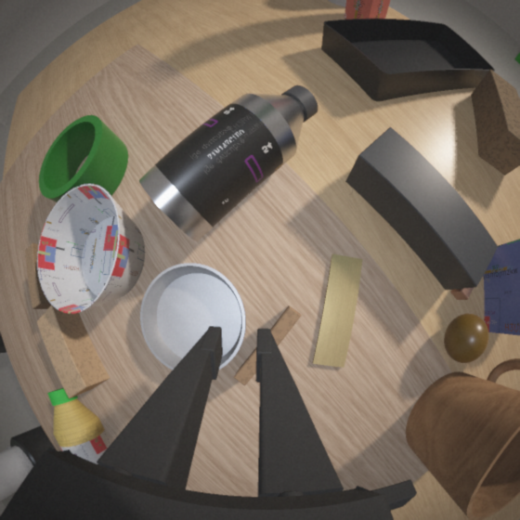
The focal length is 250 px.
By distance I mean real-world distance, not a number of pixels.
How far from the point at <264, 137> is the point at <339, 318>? 5 inches
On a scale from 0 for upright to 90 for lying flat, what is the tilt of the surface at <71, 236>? 12 degrees
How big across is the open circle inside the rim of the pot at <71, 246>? 4 inches
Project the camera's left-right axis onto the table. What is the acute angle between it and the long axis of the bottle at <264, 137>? 43 degrees
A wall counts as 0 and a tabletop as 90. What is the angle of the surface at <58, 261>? 12 degrees
